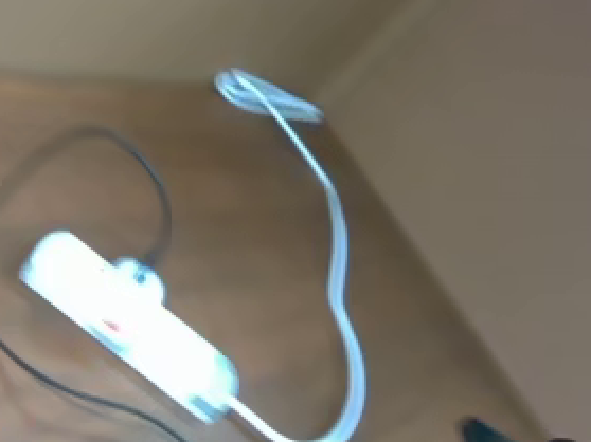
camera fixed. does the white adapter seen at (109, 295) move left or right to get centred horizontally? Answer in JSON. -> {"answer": "right"}
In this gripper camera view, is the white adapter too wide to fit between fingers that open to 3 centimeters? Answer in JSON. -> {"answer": true}
